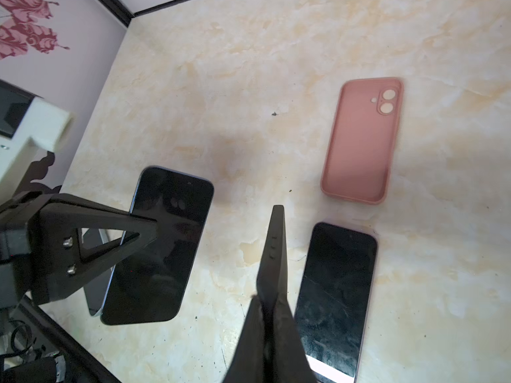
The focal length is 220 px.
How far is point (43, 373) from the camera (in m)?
0.334
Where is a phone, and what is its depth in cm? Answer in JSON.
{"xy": [331, 308], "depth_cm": 23.3}
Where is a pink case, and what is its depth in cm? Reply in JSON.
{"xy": [355, 174], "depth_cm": 26.7}
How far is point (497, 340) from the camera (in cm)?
18.5
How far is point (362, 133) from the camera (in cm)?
27.7
